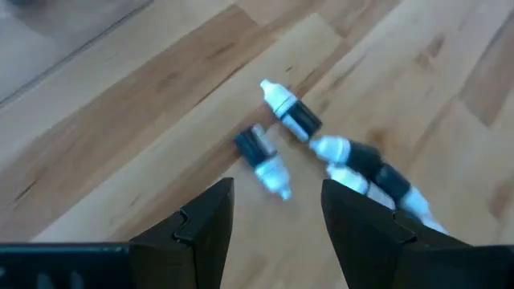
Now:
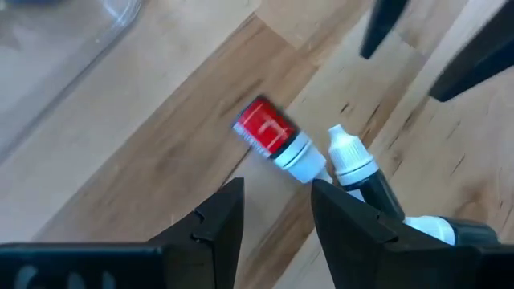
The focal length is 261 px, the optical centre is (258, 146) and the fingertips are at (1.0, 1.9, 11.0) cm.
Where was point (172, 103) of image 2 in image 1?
[173, 48]
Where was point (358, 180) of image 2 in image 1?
[285, 111]
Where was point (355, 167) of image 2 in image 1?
[280, 103]
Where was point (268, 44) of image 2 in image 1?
[243, 22]
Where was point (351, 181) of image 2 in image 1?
[282, 112]
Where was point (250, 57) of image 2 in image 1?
[229, 28]
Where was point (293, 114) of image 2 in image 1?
[254, 66]
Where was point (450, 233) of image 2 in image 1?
[347, 150]
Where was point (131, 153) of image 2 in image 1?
[144, 72]
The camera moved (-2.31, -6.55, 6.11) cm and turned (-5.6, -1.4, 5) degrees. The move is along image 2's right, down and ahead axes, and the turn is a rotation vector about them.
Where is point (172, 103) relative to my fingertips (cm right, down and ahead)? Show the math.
Match in image 1: (173, 48)
Lens distortion: small
Corrected for the turn = (173, 48) rotated by (5.6, 1.4, -5) degrees = (167, 27)
Disparity in y = 27 - 103 = -76 px
Pixels from centre = 27 - 146 = -119 px
Depth = (focal length * move down - pixels from centre * move ahead) / disparity = (261 * (-6.55) - (-119) * 6.11) / (-76) = (-1709.55 - (-727.09)) / (-76) = -982.46 / (-76) = 12.9 cm
Right of the camera = (x - centre x) * depth / focal length = (172 - 258) * 12.9 / 261 = -4.3 cm
Down from the camera = (y - centre y) * depth / focal length = (103 - 146) * 12.9 / 261 = -2.1 cm
From the fingertips = (right, down, depth) - fingertips = (-4.3, -2.1, 12.9) - (1.0, 1.9, 11.0) = (-5.3, -4.0, 1.9) cm
Between the fingers? no
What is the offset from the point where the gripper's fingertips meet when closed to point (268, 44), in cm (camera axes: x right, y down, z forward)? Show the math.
Match in image 1: (243, 22)
Lens distortion: small
Corrected for the turn = (243, 22) rotated by (5.6, 1.4, -5) degrees = (236, -9)
Disparity in y = -9 - 44 = -53 px
Pixels from centre = -9 - 146 = -155 px
Depth = (focal length * move down - pixels from centre * move ahead) / disparity = (261 * (-6.55) - (-155) * 6.11) / (-53) = (-1709.55 - (-947.05)) / (-53) = -762.5 / (-53) = 14.4 cm
Right of the camera = (x - centre x) * depth / focal length = (268 - 258) * 14.4 / 261 = 0.6 cm
Down from the camera = (y - centre y) * depth / focal length = (44 - 146) * 14.4 / 261 = -5.6 cm
From the fingertips = (right, down, depth) - fingertips = (0.6, -5.6, 14.4) - (1.0, 1.9, 11.0) = (-0.4, -7.5, 3.4) cm
Between the fingers? no
